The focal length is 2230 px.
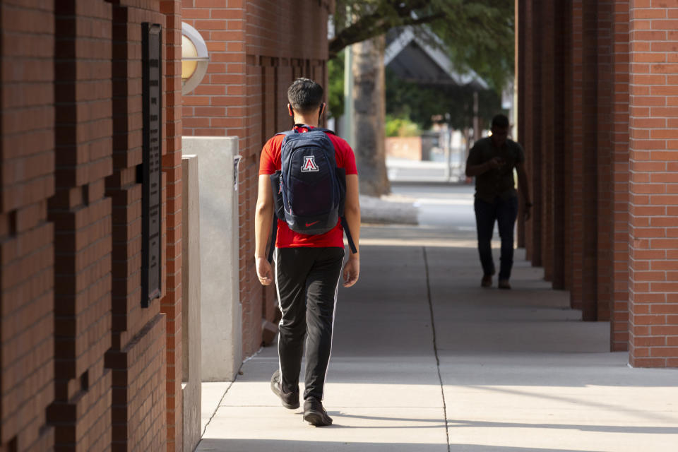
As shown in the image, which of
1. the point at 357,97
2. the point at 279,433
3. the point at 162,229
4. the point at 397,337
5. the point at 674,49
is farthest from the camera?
the point at 357,97

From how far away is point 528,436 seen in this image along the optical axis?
10633mm

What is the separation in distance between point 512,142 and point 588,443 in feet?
40.3

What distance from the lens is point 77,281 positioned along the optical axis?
6.33 meters

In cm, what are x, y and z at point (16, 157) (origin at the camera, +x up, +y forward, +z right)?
(16, 508, -74)

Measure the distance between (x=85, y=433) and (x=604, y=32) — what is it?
12.4 meters

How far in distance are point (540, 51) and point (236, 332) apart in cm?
1546

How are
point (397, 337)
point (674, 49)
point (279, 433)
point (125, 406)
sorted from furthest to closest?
point (397, 337) > point (674, 49) > point (279, 433) > point (125, 406)

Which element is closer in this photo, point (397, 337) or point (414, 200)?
point (397, 337)

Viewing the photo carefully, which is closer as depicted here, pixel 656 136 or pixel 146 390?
pixel 146 390

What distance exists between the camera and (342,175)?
34.7 feet

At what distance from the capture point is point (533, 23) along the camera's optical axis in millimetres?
29219

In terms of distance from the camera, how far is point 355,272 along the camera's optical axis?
10.9m

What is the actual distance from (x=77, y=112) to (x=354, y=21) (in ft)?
118

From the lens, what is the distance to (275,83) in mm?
18922

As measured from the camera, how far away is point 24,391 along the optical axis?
539cm

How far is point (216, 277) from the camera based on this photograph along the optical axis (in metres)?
13.3

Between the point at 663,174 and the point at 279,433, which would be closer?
the point at 279,433

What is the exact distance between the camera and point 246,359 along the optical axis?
49.6 feet

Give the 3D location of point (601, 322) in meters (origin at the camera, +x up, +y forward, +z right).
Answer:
(-0.84, 19.48, 2.29)

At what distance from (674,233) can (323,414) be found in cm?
369

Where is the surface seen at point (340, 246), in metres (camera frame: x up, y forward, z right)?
(-0.10, 10.86, 0.01)

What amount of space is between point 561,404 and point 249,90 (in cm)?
412
